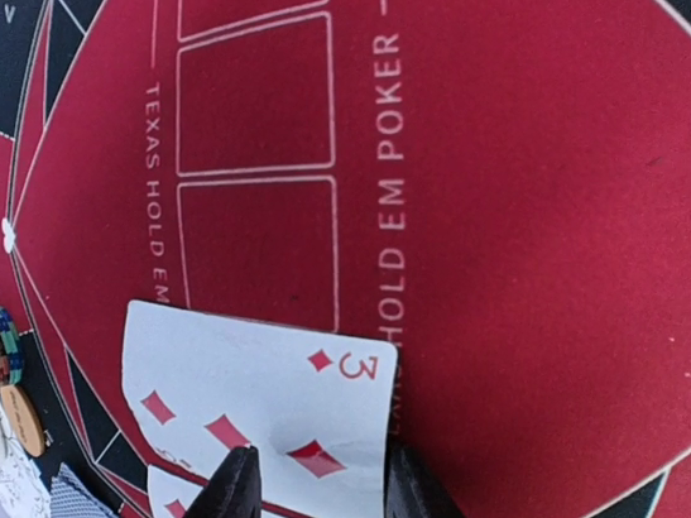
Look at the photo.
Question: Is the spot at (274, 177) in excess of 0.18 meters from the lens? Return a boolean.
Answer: False

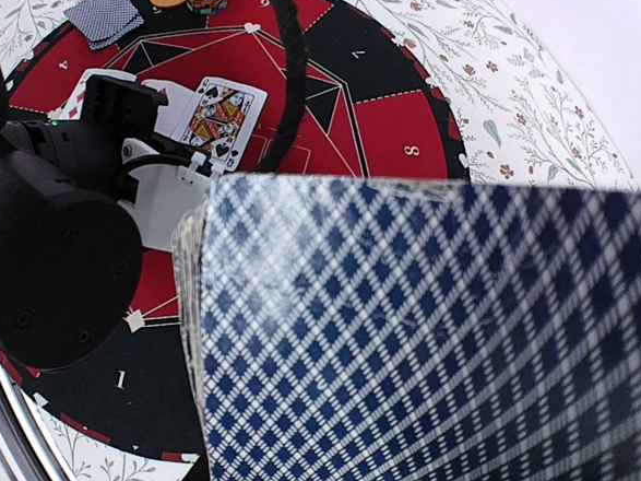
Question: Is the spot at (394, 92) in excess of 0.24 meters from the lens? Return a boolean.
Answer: True

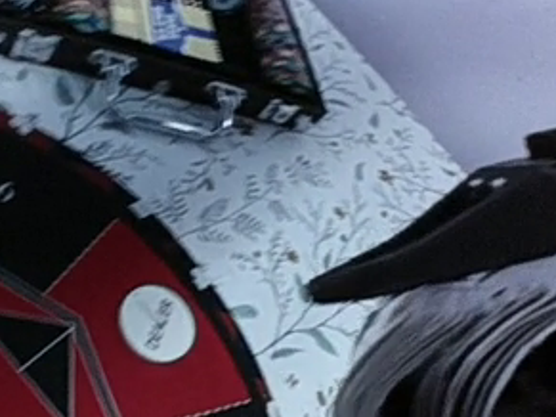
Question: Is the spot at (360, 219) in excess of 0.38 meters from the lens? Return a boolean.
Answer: True

